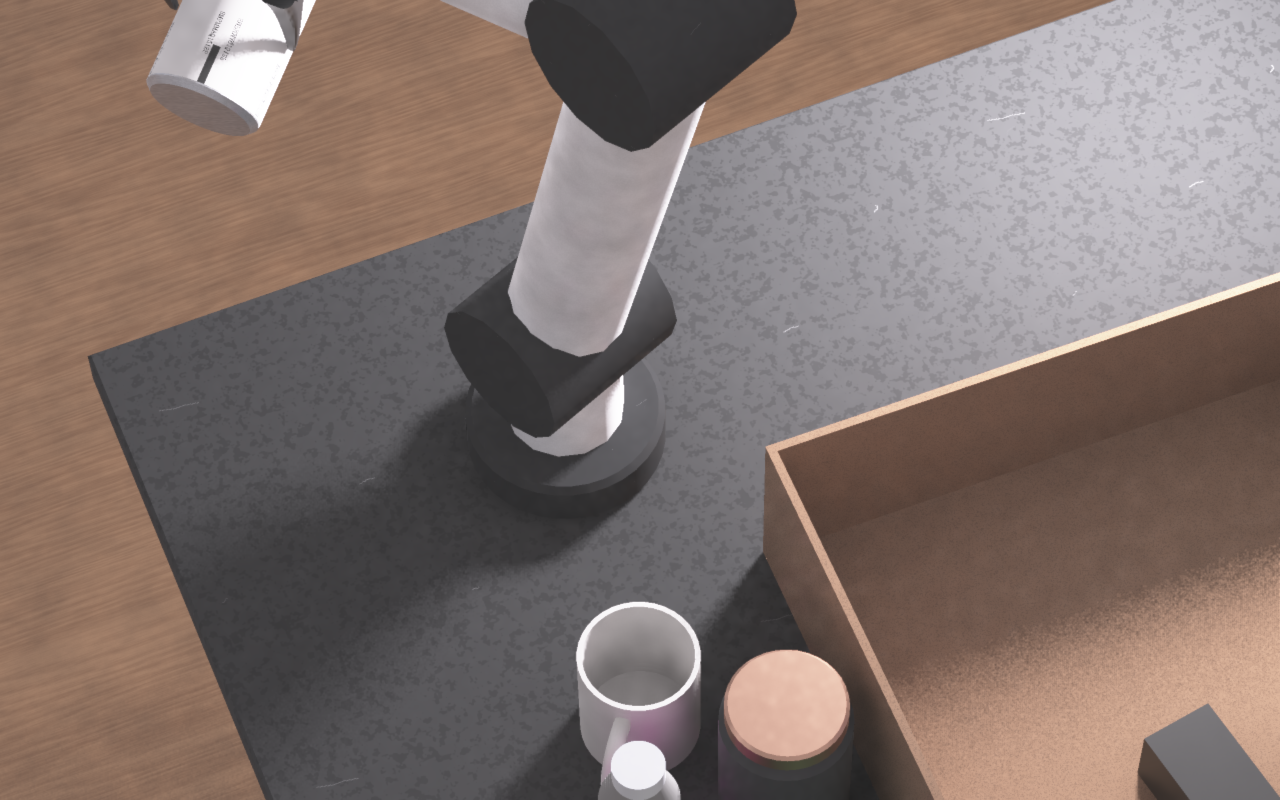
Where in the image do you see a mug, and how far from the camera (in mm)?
(639, 682), 2375 mm

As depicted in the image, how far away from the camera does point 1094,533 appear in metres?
2.43

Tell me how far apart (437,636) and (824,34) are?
5.054ft

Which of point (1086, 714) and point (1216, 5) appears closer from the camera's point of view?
point (1086, 714)

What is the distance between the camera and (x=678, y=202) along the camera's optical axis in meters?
2.57

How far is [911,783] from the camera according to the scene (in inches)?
88.28

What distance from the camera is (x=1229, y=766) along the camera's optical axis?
2.29m

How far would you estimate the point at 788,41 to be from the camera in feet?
12.55

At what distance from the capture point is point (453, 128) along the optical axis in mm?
3774

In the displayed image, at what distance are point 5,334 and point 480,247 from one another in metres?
1.20

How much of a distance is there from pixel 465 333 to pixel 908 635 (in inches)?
12.62

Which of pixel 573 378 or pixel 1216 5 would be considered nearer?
pixel 573 378

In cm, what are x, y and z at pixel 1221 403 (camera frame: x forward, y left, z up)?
(247.6, -35.9, -0.2)

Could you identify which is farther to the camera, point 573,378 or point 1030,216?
point 1030,216

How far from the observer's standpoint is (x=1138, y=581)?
94.82 inches

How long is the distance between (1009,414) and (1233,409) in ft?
0.55

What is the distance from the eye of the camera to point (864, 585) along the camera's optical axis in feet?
7.91

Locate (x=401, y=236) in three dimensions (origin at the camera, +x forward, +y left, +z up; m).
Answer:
(3.708, 0.220, 0.151)
